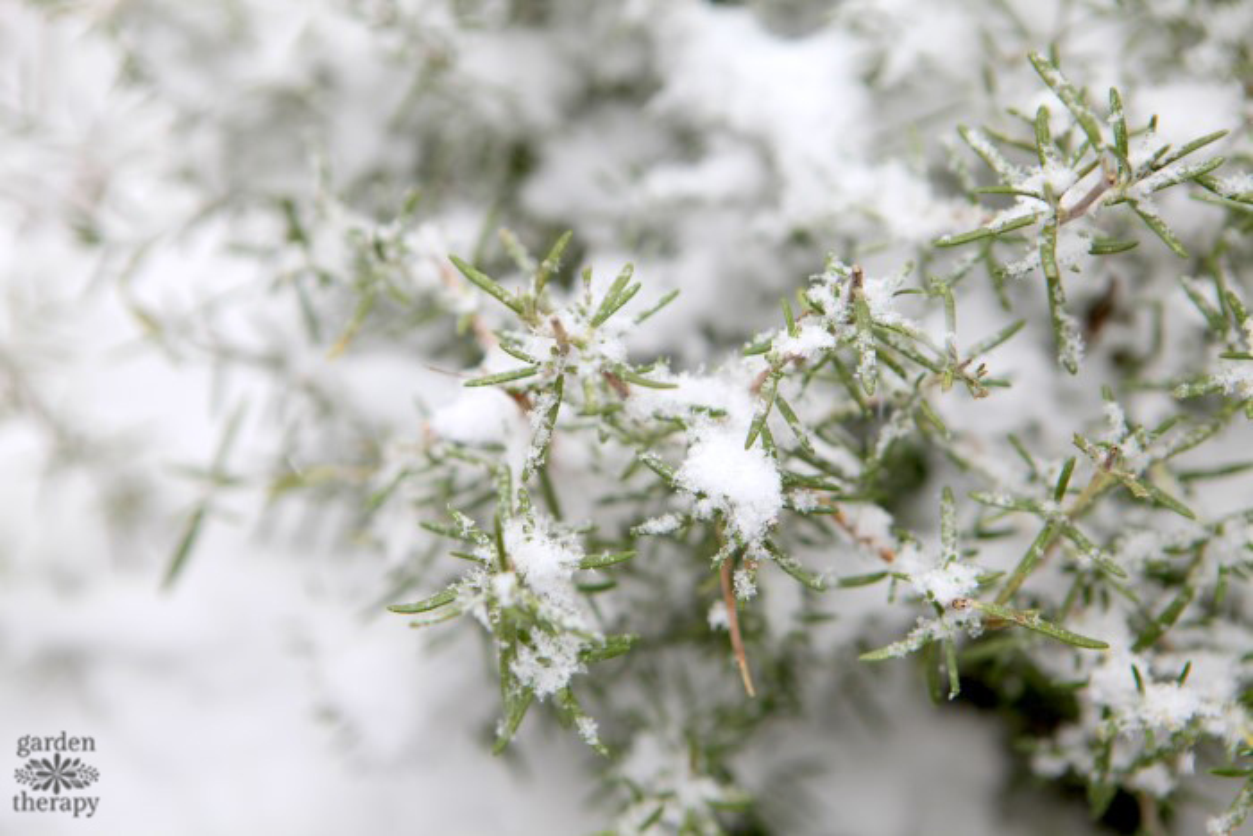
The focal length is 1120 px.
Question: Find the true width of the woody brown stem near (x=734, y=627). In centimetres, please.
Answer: ~0.2 cm.

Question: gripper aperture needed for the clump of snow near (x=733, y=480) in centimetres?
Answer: ~2.2 cm.

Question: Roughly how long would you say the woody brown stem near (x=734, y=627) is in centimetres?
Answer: ~2.6 cm.

